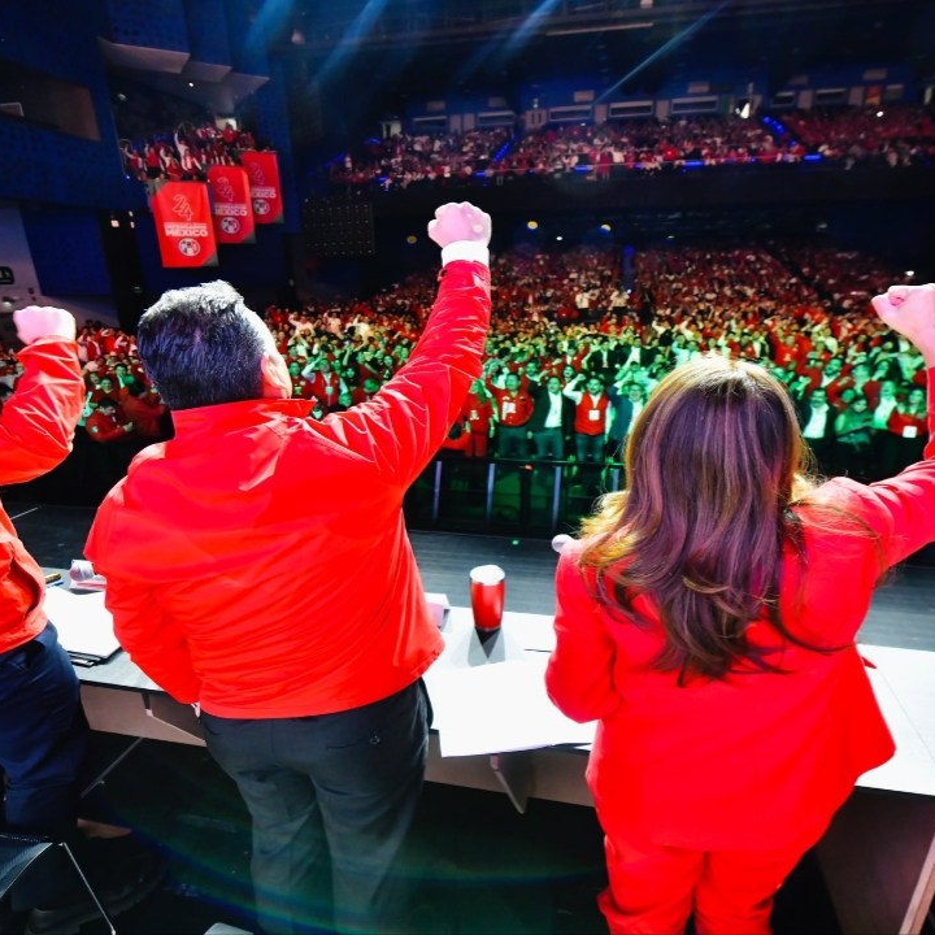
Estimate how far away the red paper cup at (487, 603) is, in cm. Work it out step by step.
Edge pixels: (487, 564), (487, 634)
Physical size ≈ 23.2 cm
Size in pixels = 634 − 564 = 70 px
Focal length ≈ 600 px
Distance from the camera = focal length × physical size ÷ size in pixels = 600 × 23.2 ÷ 70 = 198.9 cm
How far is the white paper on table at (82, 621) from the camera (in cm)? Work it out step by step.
Edge pixels: (81, 593), (81, 663)
Physical size ≈ 24.9 cm
Size in pixels = 663 − 593 = 70 px
Distance from the camera = focal length × physical size ÷ size in pixels = 600 × 24.9 ÷ 70 = 213.4 cm
